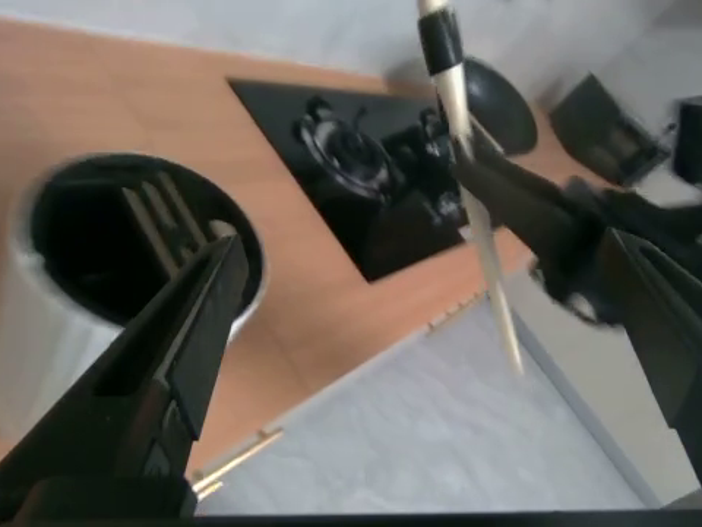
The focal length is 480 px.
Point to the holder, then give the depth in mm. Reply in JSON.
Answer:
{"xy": [10, 337], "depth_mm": 271}

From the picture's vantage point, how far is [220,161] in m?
0.615

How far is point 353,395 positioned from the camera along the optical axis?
5.158ft

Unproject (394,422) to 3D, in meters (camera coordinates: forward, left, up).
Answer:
(1.619, -0.152, -0.546)

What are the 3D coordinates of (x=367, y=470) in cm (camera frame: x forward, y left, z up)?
(146.5, -5.5, -64.4)

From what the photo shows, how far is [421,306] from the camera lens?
0.665 m

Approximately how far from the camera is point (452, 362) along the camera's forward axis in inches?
77.06

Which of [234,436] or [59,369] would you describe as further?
[234,436]

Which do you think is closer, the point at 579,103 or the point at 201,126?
the point at 201,126

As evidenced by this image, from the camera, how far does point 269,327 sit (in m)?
0.535

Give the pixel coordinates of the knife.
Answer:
(486, 271)

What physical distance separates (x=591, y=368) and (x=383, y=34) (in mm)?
1726

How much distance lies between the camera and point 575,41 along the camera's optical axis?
1.387 metres

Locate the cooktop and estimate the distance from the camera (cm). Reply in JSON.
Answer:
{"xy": [288, 125], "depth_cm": 72.7}

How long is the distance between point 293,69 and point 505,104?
46.6 cm

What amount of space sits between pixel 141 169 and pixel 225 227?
6.5cm

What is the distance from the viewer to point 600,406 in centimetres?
209.1

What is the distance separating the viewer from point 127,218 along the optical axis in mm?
299

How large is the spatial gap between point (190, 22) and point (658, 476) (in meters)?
2.462

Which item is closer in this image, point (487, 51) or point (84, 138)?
point (84, 138)
